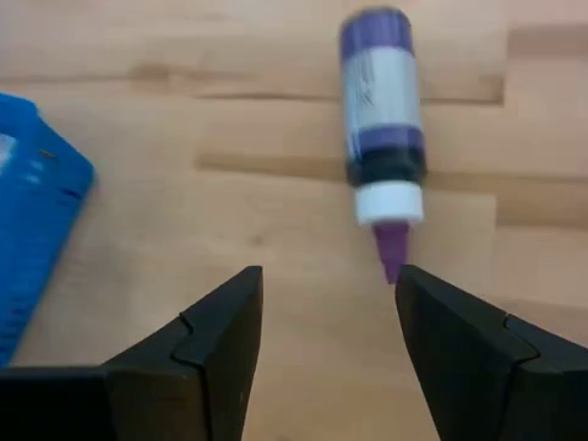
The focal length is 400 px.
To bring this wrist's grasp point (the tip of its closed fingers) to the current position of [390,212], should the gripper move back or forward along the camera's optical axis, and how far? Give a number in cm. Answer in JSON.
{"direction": "forward", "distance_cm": 4.8}

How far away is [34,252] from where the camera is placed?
0.215 metres

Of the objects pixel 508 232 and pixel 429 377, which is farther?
pixel 508 232

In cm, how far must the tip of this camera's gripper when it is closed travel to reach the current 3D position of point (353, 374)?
8.2

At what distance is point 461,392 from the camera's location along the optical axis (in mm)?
73

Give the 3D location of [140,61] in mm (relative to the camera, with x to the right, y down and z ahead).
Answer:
(-99, -102, 256)

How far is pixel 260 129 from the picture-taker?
217mm

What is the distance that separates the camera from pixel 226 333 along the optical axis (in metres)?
0.069

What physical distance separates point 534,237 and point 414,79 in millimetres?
85

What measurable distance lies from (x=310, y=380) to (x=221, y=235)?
0.085 m

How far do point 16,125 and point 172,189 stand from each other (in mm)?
86

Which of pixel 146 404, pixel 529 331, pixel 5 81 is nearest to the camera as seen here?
pixel 146 404

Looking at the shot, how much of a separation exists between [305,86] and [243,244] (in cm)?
9.2

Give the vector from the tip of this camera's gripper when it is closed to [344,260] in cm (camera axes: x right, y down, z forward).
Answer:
(1.1, 0.0, 7.8)

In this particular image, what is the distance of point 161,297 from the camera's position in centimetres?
21.1

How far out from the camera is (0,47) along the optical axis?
30.4cm

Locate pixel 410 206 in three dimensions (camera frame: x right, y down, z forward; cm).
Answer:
(4.7, -0.6, 15.8)

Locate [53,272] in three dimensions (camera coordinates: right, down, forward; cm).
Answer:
(-14.2, 3.1, 23.5)

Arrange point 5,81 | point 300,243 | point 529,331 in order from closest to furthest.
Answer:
point 529,331 → point 300,243 → point 5,81

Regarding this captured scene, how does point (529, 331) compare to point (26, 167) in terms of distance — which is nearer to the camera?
point (529, 331)

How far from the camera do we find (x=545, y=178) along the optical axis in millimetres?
169

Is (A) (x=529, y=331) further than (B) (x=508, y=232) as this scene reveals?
No

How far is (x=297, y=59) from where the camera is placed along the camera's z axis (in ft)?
0.725

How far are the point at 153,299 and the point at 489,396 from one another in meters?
0.183

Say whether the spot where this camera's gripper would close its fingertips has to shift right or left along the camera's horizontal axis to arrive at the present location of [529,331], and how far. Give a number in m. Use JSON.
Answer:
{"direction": "right", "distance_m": 0.028}

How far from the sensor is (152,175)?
232mm

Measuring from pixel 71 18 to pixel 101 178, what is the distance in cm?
13.5
